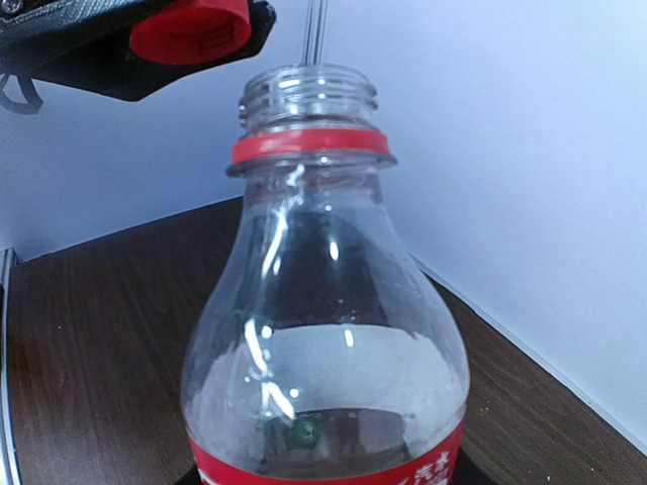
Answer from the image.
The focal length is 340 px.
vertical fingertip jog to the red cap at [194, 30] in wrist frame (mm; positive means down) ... -108
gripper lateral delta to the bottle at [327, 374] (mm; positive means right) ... -2
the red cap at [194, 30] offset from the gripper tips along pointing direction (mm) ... 27
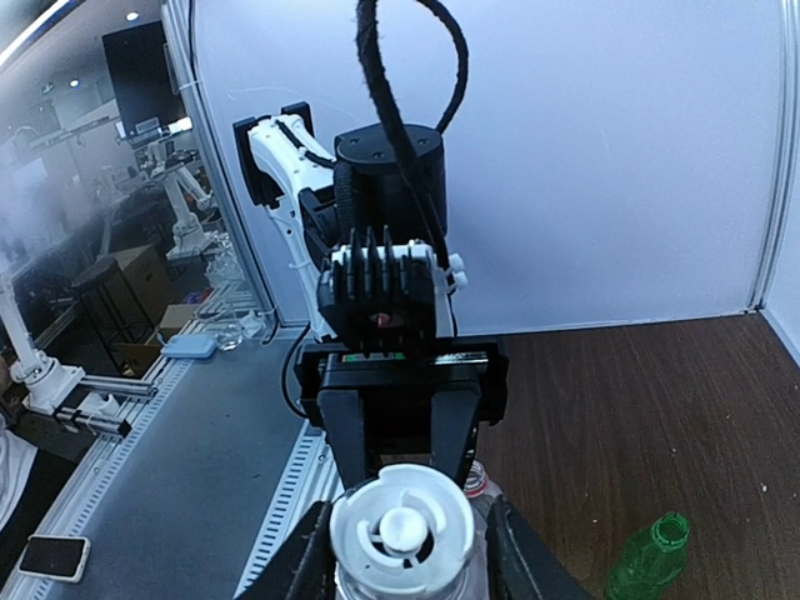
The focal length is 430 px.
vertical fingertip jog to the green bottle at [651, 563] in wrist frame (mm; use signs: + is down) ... 217
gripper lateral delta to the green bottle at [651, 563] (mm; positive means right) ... 200
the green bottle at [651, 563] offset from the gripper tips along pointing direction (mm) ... 89
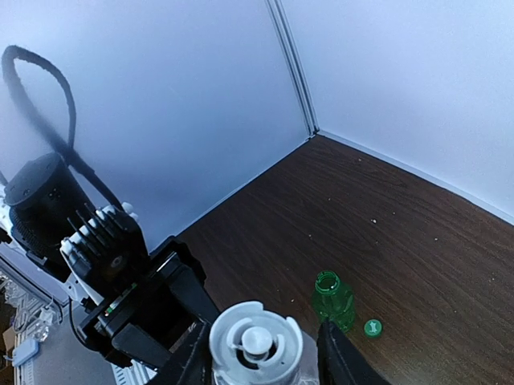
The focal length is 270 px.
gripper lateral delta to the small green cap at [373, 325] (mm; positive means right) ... 180
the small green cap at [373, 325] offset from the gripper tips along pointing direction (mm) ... 197
